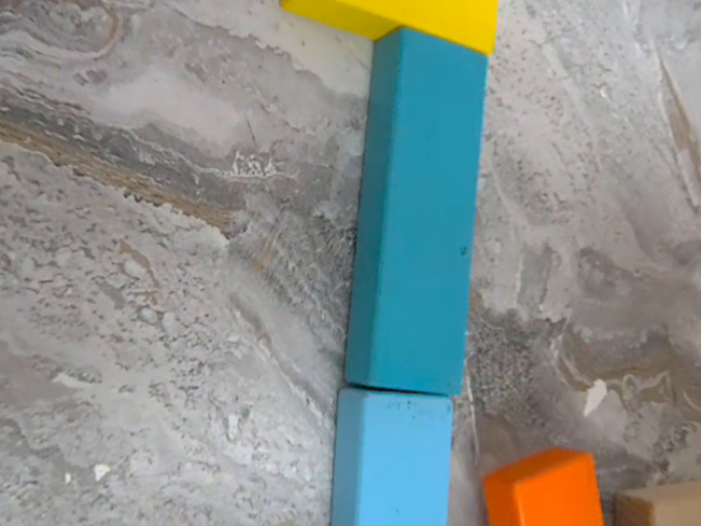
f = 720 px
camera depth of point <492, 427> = 22.1 cm
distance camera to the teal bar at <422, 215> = 19.4 cm
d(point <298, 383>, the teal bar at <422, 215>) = 5.3 cm
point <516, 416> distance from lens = 22.5 cm
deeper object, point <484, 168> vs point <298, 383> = point <484, 168>
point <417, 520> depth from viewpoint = 18.9 cm
